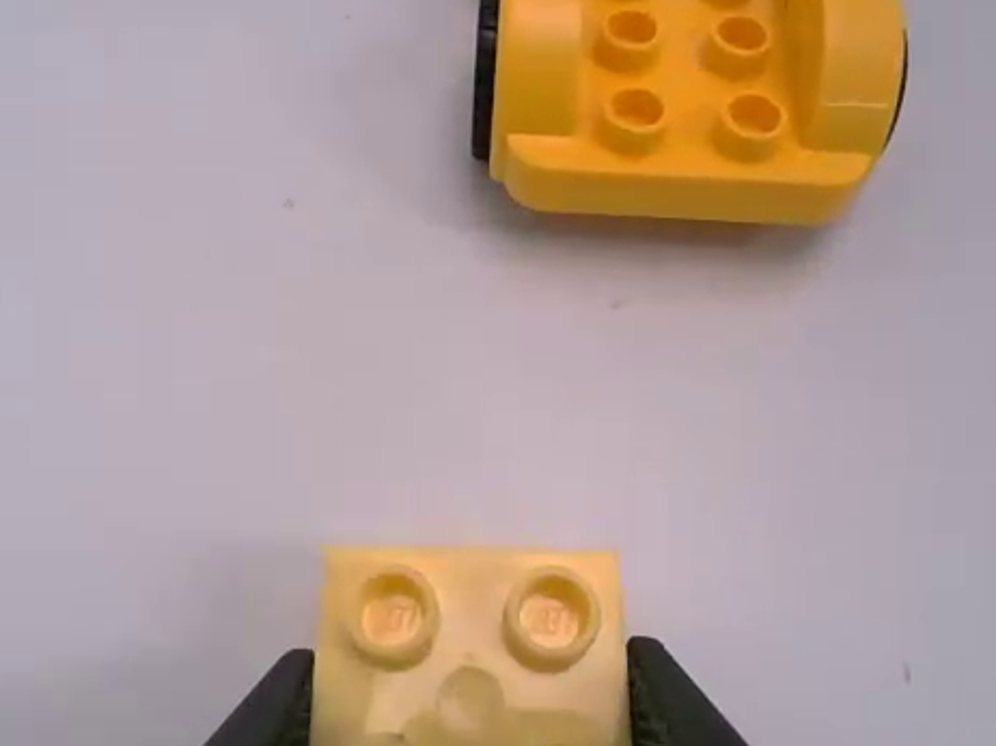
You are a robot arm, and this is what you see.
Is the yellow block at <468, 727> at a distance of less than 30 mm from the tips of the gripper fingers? Yes
